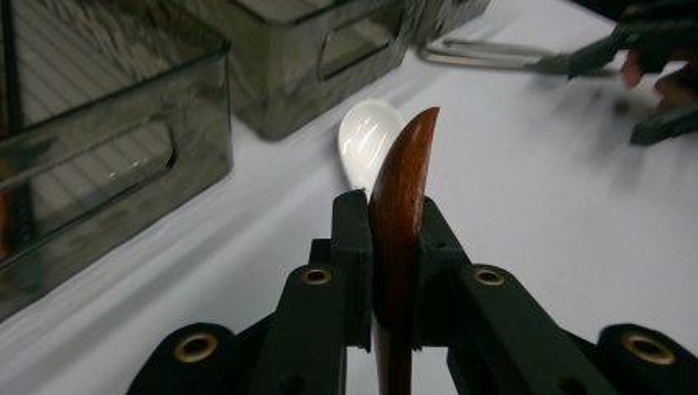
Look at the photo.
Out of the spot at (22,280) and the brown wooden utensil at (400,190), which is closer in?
the brown wooden utensil at (400,190)
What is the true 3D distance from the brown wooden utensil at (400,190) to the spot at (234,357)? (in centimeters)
roughly 4.9 centimeters
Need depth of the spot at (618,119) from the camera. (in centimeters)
roughly 32.4 centimeters
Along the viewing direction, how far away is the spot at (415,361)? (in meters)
roughly 0.161 meters
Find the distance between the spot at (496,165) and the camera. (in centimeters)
roughly 25.1 centimeters
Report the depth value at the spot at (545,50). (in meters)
roughly 0.368 meters
